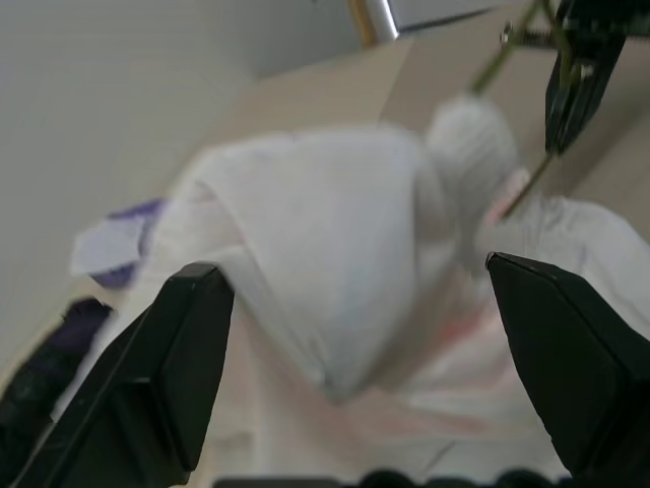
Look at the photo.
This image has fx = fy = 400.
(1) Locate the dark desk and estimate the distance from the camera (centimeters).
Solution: I can't find the dark desk in this picture.
(2) Point to the cloth.
Solution: [325, 254]
(3) Report the depth value at the spot at [584, 302]. (in centimeters) Round it.
Solution: about 7 cm
